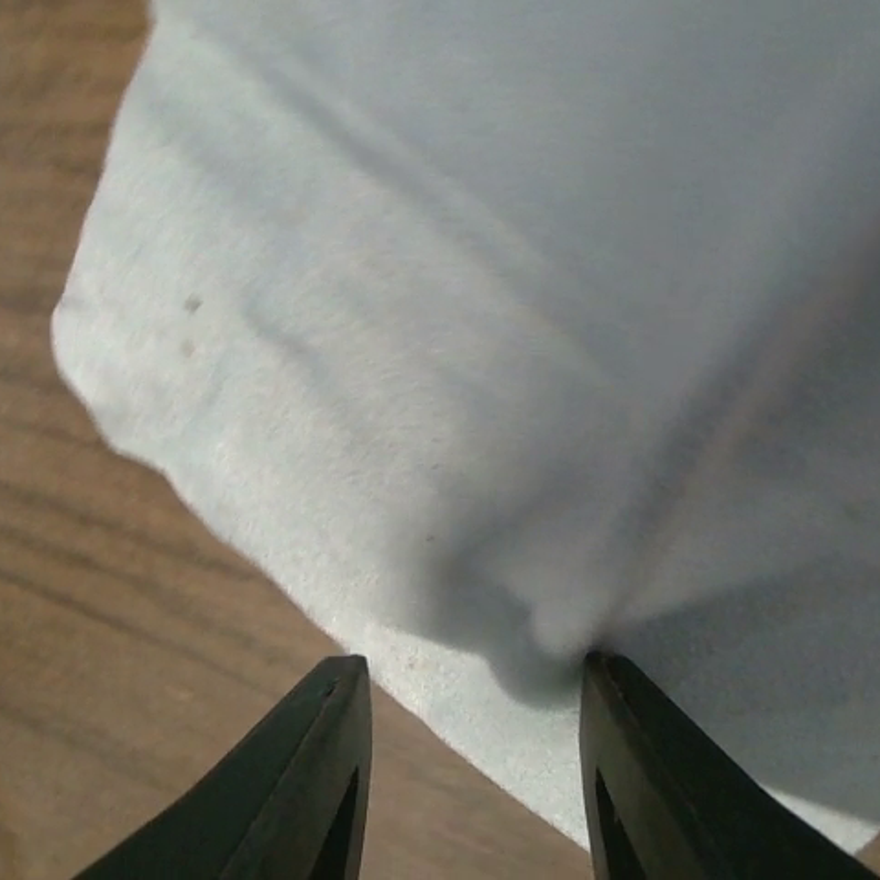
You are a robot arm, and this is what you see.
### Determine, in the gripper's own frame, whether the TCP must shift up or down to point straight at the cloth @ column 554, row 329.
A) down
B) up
B)

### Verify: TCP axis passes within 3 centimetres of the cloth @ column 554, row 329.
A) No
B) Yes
A)

